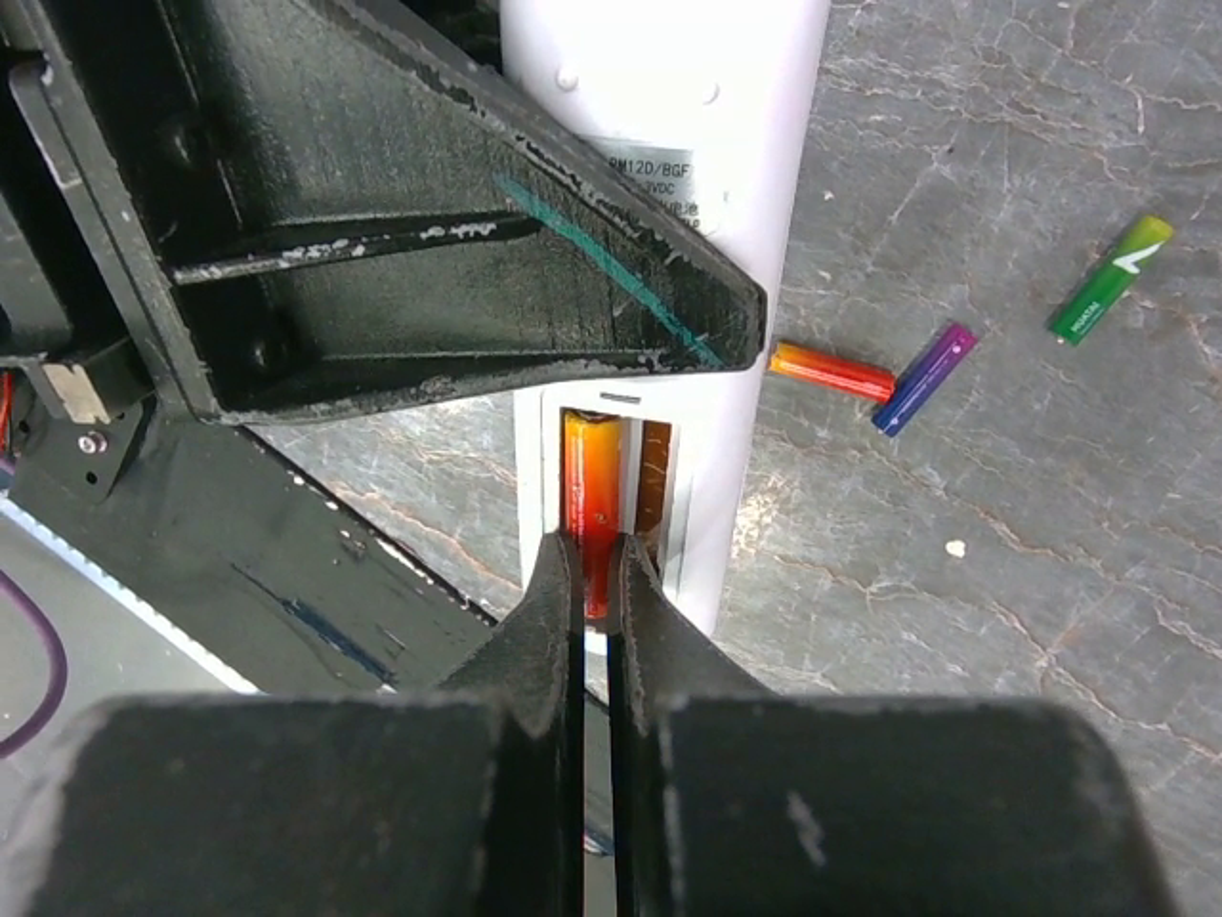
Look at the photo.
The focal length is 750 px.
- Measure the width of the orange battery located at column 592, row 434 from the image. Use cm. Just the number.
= 1.1
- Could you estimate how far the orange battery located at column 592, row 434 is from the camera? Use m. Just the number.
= 0.131
